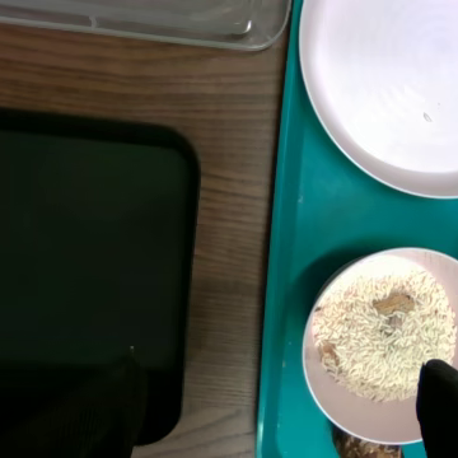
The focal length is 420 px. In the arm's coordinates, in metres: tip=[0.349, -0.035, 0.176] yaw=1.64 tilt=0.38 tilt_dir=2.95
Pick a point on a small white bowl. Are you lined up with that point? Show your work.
Small white bowl: pixel (382, 421)
Where the gripper would land: (255, 255)
Gap right in the image ≈ 0.079 m
Gap up in the image ≈ -0.102 m
Image right, in the arm's axes = (cos(yaw), sin(yaw)) = (cos(1.64), sin(1.64)) = (-0.069, 0.998)
Image up, in the arm's axes = (-sin(yaw), cos(yaw)) = (-0.998, -0.069)
Move = gap right × image right + gap up × image up = 0.079 × (-0.069, 0.998) + (-0.102) × (-0.998, -0.069) = (0.096, 0.086) m
New position = tip + move = (0.349, -0.035) + (0.096, 0.086) = (0.445, 0.051) m
Length of the move = √(0.096² + 0.086²) = 0.129 m
Lined up (within 0.02 m)? 0.129 ≥ 0.02, so no
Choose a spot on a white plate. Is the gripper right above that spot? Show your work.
White plate: pixel (448, 80)
Where the gripper would land: (255, 255)
Gap right in the image ≈ 0.125 m
Gap up in the image ≈ 0.116 m
Image right, in the arm's axes = (cos(yaw), sin(yaw)) = (cos(1.64), sin(1.64)) = (-0.069, 0.998)
Image up, in the arm's axes = (-sin(yaw), cos(yaw)) = (-0.998, -0.069)
Move = gap right × image right + gap up × image up = 0.125 × (-0.069, 0.998) + 0.116 × (-0.998, -0.069) = (-0.124, 0.117) m
New position = tip + move = (0.349, -0.035) + (-0.124, 0.117) = (0.225, 0.082) m
Length of the move = √((-0.124)² + 0.117²) = 0.170 m
Lined up (within 0.02 m)? 0.170 ≥ 0.02, so no
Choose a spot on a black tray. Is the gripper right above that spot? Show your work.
Black tray: pixel (37, 210)
Where the gripper would land: (255, 255)
Gap right in the image ≈ -0.135 m
Gap up in the image ≈ 0.030 m
Image right, in the arm's axes = (cos(yaw), sin(yaw)) = (cos(1.64), sin(1.64)) = (-0.069, 0.998)
Image up, in the arm's axes = (-sin(yaw), cos(yaw)) = (-0.998, -0.069)
Move = gap right × image right + gap up × image up = -0.135 × (-0.069, 0.998) + 0.030 × (-0.998, -0.069) = (-0.021, -0.137) m
New position = tip + move = (0.349, -0.035) + (-0.021, -0.137) = (0.328, -0.172) m
Length of the move = √((-0.021)² + (-0.137)²) = 0.139 m
Lined up (within 0.02 m)? 0.139 ≥ 0.02, so no
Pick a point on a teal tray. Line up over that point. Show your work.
Teal tray: pixel (346, 218)
Where the gripper would land: (255, 255)
Gap right in the image ≈ 0.061 m
Gap up in the image ≈ 0.026 m
Image right, in the arm's axes = (cos(yaw), sin(yaw)) = (cos(1.64), sin(1.64)) = (-0.069, 0.998)
Image up, in the arm's axes = (-sin(yaw), cos(yaw)) = (-0.998, -0.069)
Move = gap right × image right + gap up × image up = 0.061 × (-0.069, 0.998) + 0.026 × (-0.998, -0.069) = (-0.030, 0.059) m
New position = tip + move = (0.349, -0.035) + (-0.030, 0.059) = (0.319, 0.024) m
Length of the move = √((-0.030)² + 0.059²) = 0.066 m
Lined up to begin with (within 0.02 m)? 0.066 ≥ 0.02, so no
